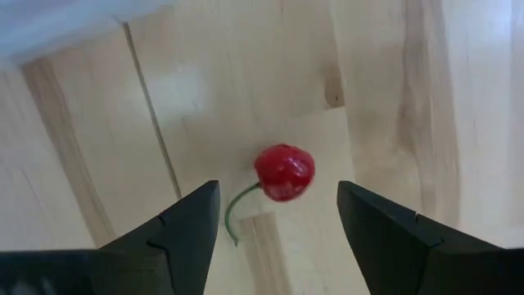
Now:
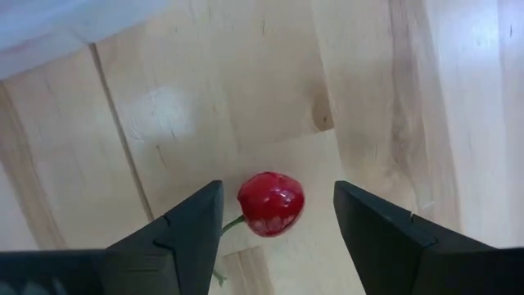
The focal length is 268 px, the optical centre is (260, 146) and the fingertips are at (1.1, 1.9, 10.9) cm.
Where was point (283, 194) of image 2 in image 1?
[295, 163]
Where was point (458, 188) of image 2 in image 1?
[460, 167]
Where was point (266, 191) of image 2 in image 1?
[280, 160]
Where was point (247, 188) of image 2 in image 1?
[263, 157]
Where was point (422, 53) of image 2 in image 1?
[433, 37]
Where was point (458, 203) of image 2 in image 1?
[459, 181]
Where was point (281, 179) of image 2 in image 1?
[294, 151]
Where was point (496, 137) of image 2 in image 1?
[501, 120]
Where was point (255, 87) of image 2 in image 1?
[271, 65]
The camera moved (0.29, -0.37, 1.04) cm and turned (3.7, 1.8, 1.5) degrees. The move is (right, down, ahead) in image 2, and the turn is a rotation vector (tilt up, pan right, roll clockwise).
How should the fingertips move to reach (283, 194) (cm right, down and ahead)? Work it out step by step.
In image 1: (295, 163)
Lens distortion: small
Without the rotation = (295, 163) rotated by (-3.7, -1.8, -1.5) degrees = (287, 180)
Disparity in y = 180 − 194 = -14 px
Pixels from centre = 180 − 146 = 34 px
Depth = (focal length × move down − pixels from centre × move ahead) ÷ disparity = (268 × (-0.37) − 34 × 1.04) ÷ (-14) = (-99.16 − 35.36) ÷ (-14) = -134.52 ÷ (-14) = 9.6 cm
Right of the camera = (x − centre x) × depth ÷ focal length = (283 − 260) × 9.6 ÷ 268 = 0.8 cm
Down from the camera = (y − centre y) × depth ÷ focal length = (194 − 146) × 9.6 ÷ 268 = 1.7 cm
Offset = (right, down, depth) − fingertips = (0.8, 1.7, 9.6) − (1.1, 1.9, 10.9) = (-0.3, -0.2, -1.3) cm
Is that point where the fingertips would close? yes
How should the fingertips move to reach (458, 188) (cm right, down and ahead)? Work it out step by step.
In image 1: (460, 167)
Lens distortion: small
Without the rotation = (460, 167) rotated by (-3.7, -1.8, -1.5) degrees = (449, 179)
Disparity in x = 449 − 458 = -9 px, too small to triangulate
Depth ≈ 13.3 cm
Right of the camera = (x − centre x) × depth ÷ focal length = (458 − 260) × 13.3 ÷ 268 = 9.8 cm
Down from the camera = (y − centre y) × depth ÷ focal length = (188 − 146) × 13.3 ÷ 268 = 2.1 cm
Offset = (right, down, depth) − fingertips = (9.8, 2.1, 13.3) − (1.1, 1.9, 10.9) = (8.7, 0.2, 2.4) cm
Is that point where the fingertips would close? no
